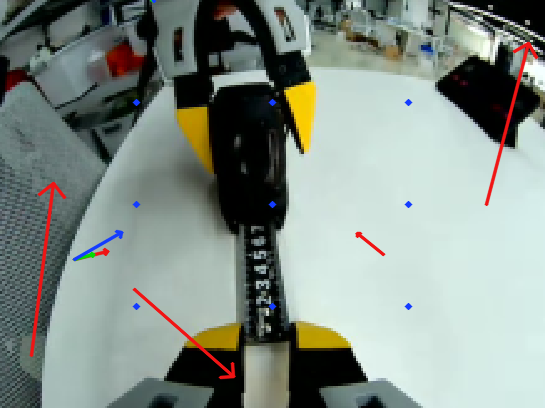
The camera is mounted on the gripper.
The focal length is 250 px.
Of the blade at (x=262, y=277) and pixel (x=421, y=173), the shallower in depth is the blade at (x=262, y=277).
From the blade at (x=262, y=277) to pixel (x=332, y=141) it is 170 millimeters.
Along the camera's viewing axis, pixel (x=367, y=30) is 3299 millimeters out.
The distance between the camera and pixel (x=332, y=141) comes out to 246 millimeters.
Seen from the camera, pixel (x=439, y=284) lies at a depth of 134 millimeters.
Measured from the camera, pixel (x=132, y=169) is 230 millimeters away.
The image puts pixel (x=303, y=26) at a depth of 125 millimeters.
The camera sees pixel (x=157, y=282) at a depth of 144 millimeters.
